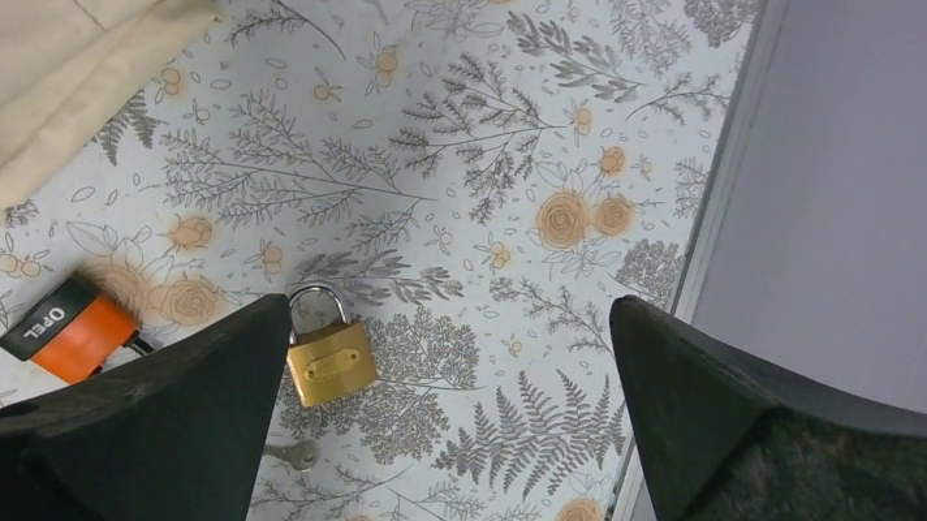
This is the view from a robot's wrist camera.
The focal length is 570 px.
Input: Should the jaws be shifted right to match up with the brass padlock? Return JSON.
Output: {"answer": false}
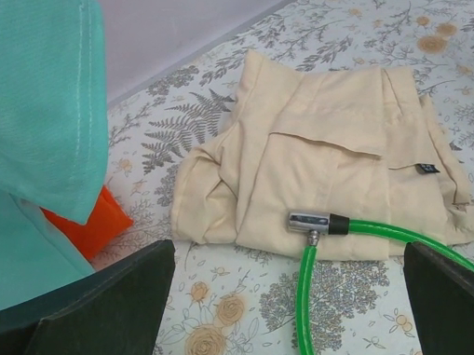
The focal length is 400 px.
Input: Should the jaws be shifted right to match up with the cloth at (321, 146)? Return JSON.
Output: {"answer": true}
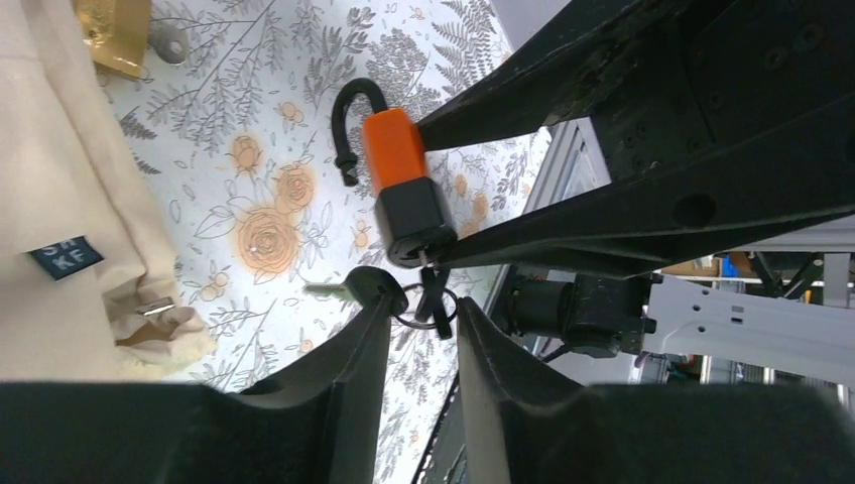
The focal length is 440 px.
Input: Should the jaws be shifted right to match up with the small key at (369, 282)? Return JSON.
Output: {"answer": false}
